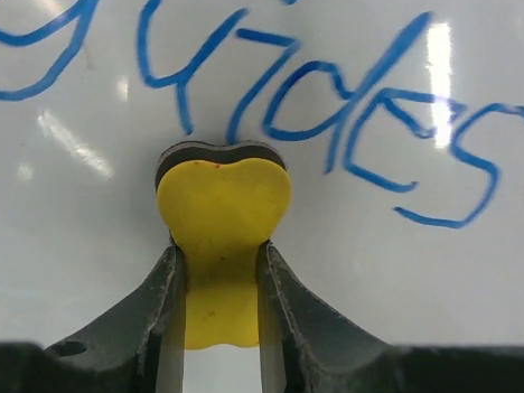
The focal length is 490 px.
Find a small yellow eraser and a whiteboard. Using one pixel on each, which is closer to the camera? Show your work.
Small yellow eraser: at (223, 200), depth ~ 13.5 cm
Whiteboard: at (470, 96), depth ~ 15.7 cm
Compare the depths: 13.5 < 15.7
Answer: small yellow eraser
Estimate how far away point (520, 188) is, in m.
0.175
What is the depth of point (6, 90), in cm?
14.3
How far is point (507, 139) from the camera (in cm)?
16.5
